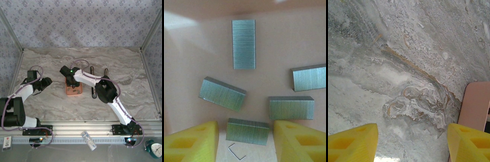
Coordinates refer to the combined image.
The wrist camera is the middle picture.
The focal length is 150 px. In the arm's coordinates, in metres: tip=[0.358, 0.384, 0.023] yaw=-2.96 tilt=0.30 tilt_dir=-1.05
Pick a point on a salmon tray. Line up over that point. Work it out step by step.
Salmon tray: at (179, 64)
Where the gripper would land: (246, 127)
Error right in the picture: about -0.040 m
Error up in the picture: about 0.042 m
Picture right, in the arm's axes = (cos(yaw), sin(yaw)) = (cos(-2.96), sin(-2.96)) = (-0.984, -0.181)
Picture up, in the arm's axes = (-sin(yaw), cos(yaw)) = (0.181, -0.984)
Move = error right * picture right + error up * picture up = -0.040 * (-0.984, -0.181) + 0.042 * (0.181, -0.984) = (0.047, -0.034) m
New position = tip + move = (0.358, 0.384) + (0.047, -0.034) = (0.405, 0.350) m
Length of the move = sqrt(0.047^2 + (-0.034)^2) = 0.058 m
Lined up to begin with (within 0.02 m)? 0.058 >= 0.02, so no
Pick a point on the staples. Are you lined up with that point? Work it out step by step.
Staples: at (244, 44)
Where the gripper would land: (246, 127)
Error right in the picture: about 0.000 m
Error up in the picture: about 0.052 m
Picture right, in the arm's axes = (cos(yaw), sin(yaw)) = (cos(-2.96), sin(-2.96)) = (-0.984, -0.181)
Picture up, in the arm's axes = (-sin(yaw), cos(yaw)) = (0.181, -0.984)
Move = error right * picture right + error up * picture up = 0.000 * (-0.984, -0.181) + 0.052 * (0.181, -0.984) = (0.009, -0.051) m
New position = tip + move = (0.358, 0.384) + (0.009, -0.051) = (0.367, 0.333) m
Length of the move = sqrt(0.009^2 + (-0.051)^2) = 0.052 m
Lined up (within 0.02 m)? 0.052 >= 0.02, so no
